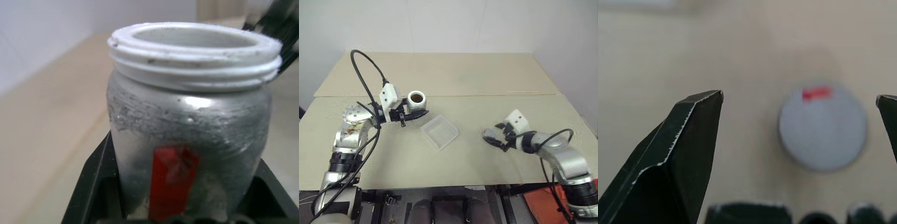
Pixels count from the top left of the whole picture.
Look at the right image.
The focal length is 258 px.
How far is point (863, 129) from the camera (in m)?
0.131
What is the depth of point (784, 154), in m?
0.127
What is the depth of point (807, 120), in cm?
13.1
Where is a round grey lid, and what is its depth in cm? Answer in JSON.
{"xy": [823, 128], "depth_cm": 12.9}
